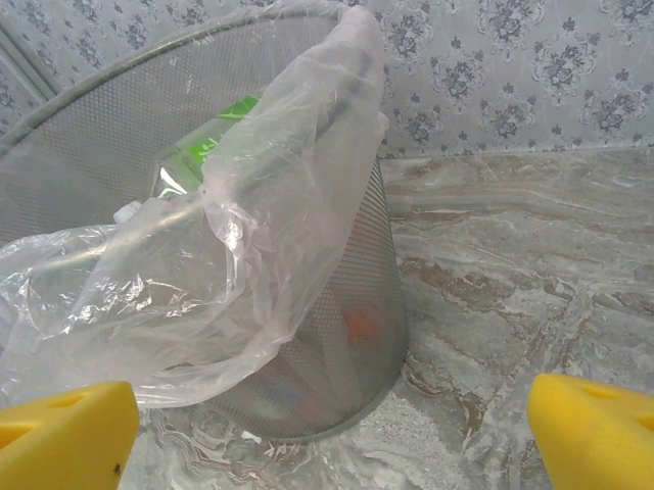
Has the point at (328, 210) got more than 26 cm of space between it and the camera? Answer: no
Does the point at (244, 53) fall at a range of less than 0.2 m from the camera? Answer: no
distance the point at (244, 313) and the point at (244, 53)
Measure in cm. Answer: Around 25.3 cm.
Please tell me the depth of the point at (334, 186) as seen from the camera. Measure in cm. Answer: Maybe 16.9 cm.
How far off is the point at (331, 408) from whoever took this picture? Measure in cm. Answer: Somewhere near 31.7 cm.
